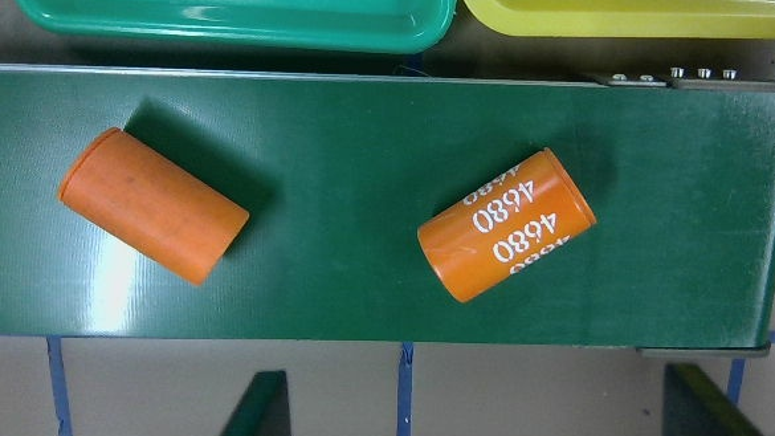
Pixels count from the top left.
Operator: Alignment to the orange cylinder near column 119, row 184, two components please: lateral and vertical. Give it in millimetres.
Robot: left 165 mm and up 29 mm
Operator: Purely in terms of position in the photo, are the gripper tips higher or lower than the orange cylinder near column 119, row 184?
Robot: lower
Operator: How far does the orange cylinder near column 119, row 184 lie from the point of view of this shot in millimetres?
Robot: 306 mm
